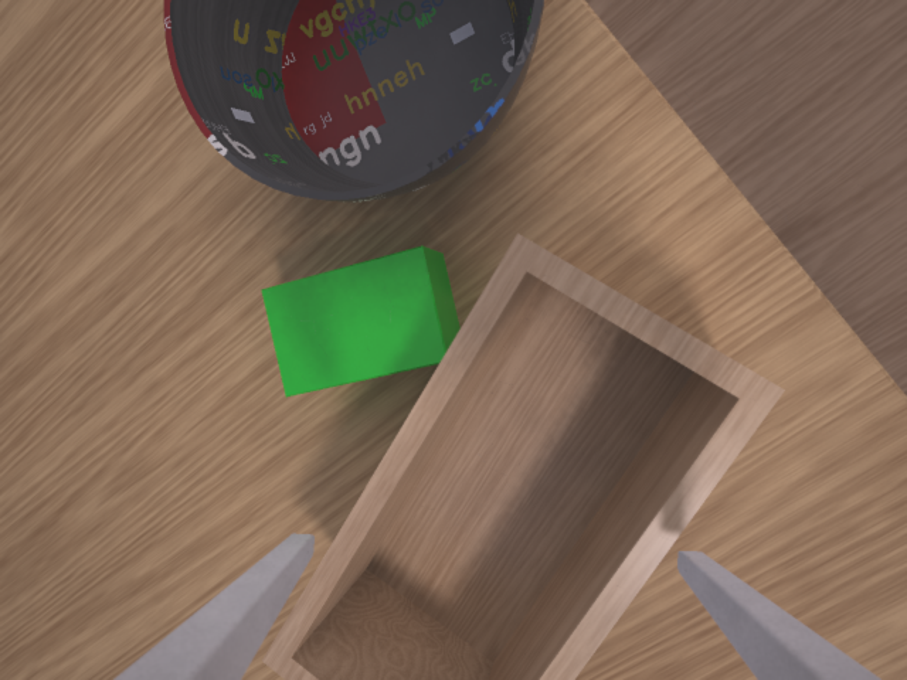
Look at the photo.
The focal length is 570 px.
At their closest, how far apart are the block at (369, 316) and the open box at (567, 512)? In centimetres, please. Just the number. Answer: 0.5
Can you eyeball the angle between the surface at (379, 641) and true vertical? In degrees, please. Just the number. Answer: 0
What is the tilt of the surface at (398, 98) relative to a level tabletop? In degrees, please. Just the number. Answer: 0
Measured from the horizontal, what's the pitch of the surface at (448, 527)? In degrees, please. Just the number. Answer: 0
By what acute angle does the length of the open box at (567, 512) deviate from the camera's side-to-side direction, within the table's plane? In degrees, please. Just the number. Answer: 59
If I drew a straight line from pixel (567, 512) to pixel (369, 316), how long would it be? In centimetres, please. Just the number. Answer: 12.0
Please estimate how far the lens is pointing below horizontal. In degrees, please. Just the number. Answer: 76
